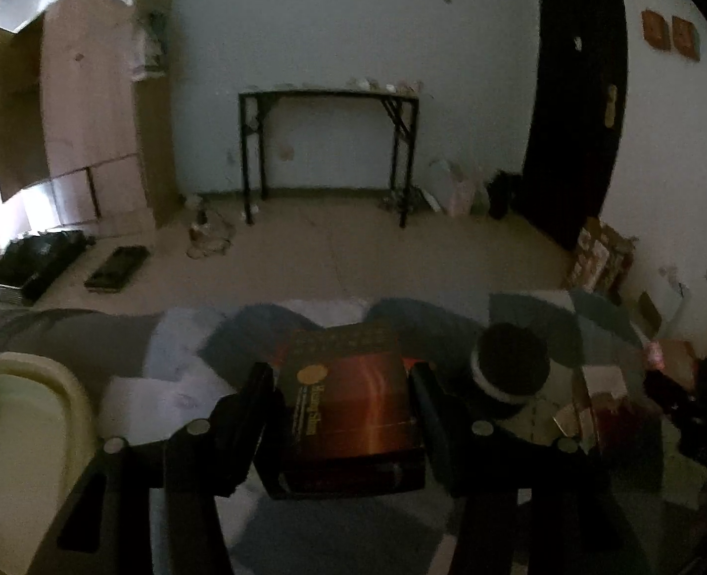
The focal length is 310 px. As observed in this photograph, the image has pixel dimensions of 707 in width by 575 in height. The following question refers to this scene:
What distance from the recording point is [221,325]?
10.83 inches

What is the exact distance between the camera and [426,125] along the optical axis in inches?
68.81

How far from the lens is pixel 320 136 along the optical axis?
1715 millimetres

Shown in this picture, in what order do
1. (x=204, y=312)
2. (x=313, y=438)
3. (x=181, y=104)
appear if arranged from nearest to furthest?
1. (x=313, y=438)
2. (x=204, y=312)
3. (x=181, y=104)

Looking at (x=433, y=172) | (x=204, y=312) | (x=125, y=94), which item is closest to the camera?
(x=204, y=312)

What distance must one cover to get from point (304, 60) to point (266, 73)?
0.223 m

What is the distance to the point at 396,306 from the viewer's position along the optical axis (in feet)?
1.055

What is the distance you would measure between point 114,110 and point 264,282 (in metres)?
1.229

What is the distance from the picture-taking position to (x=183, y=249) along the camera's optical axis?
4.236 feet

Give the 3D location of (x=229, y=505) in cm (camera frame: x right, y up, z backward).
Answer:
(-8.0, -14.6, -15.5)

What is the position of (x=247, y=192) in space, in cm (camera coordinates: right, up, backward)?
(-53.4, 48.6, -144.7)

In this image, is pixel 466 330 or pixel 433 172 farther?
pixel 433 172

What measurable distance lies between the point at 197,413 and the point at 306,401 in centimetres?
12.2

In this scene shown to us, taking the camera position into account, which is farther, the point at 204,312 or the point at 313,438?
the point at 204,312

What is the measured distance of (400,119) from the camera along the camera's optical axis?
5.135ft

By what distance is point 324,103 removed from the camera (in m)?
1.588

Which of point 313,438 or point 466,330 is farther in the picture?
point 466,330

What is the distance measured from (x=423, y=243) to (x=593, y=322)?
4.130 ft

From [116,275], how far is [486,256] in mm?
1771

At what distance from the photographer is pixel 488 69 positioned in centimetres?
152.6

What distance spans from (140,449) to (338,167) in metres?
1.969

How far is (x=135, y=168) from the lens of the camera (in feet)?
3.985

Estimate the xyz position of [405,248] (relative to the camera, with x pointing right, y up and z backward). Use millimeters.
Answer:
(256, 190, -1480)
